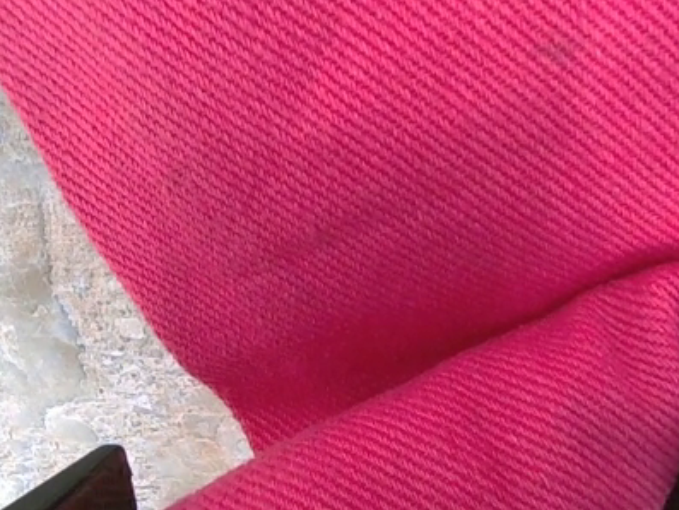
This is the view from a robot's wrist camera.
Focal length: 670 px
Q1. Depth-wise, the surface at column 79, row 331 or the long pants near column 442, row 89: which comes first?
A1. The closer one is the long pants near column 442, row 89.

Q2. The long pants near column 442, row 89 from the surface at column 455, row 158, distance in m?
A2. Looks like 0.009 meters.

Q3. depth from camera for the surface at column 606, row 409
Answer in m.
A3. Its depth is about 0.084 meters.

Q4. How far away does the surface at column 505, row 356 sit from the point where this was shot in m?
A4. Depth: 0.091 meters.

